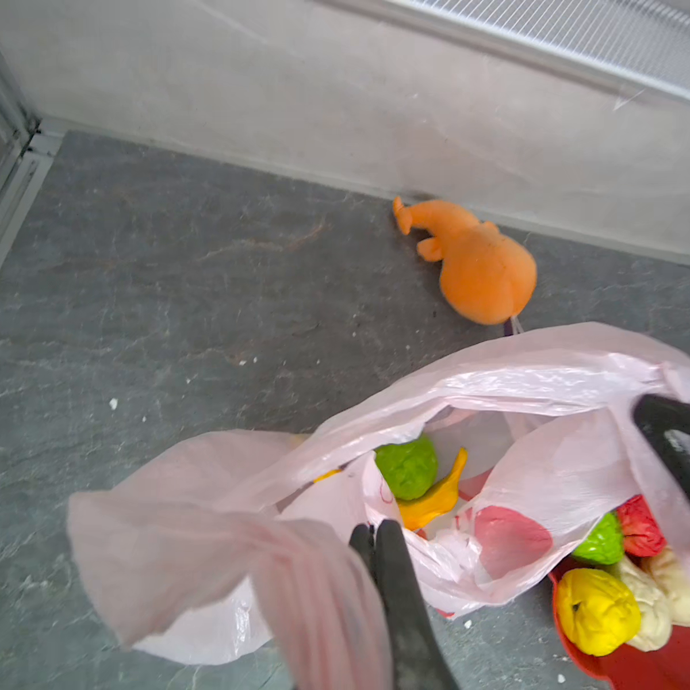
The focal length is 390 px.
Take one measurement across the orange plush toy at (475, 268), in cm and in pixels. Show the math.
Real span ≈ 22.9 cm
Edge pixels: (393, 206), (525, 306)
Span in pixels = sqrt((525 - 393)^2 + (306 - 206)^2) = 166 px
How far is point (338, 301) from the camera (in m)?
0.506
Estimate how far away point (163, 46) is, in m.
0.439
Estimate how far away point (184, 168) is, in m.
0.524
